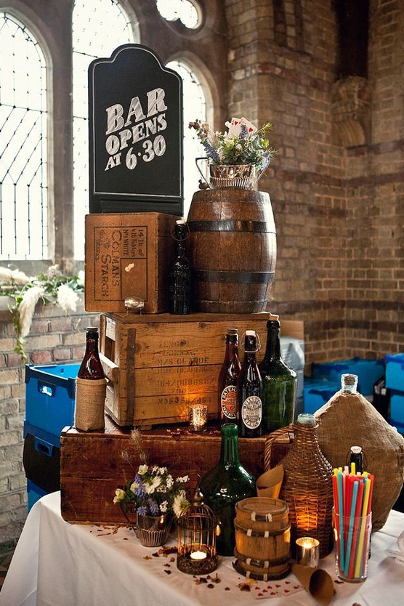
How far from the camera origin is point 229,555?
1.46 metres

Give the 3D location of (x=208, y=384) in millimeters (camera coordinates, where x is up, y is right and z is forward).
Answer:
(-245, 19, 1822)

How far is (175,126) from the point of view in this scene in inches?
82.6

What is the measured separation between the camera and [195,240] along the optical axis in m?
1.92

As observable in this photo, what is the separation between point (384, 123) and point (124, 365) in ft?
14.9

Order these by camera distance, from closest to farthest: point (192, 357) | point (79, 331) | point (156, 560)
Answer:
point (156, 560) < point (192, 357) < point (79, 331)

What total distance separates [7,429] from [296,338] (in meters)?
2.39

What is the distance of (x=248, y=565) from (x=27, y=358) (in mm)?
2586

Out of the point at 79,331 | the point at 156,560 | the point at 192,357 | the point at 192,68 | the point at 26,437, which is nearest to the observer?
the point at 156,560

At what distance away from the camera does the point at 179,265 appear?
188 cm

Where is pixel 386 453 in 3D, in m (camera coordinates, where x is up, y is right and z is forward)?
(-0.38, 0.47, 1.55)

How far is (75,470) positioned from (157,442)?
0.24 meters

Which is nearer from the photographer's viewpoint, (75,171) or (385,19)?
(75,171)

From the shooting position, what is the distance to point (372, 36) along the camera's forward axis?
5.57 metres

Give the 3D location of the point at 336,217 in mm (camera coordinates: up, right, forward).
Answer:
(806, 1266, 5734)

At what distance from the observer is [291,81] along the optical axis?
516cm

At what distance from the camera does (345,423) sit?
1591 mm

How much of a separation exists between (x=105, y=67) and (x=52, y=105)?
2389 millimetres

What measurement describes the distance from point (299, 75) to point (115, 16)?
5.39 feet

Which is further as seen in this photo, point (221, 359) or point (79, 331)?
point (79, 331)

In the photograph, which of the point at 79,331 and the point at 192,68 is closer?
the point at 79,331

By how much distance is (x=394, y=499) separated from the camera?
61.8 inches

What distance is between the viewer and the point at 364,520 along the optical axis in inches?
51.9
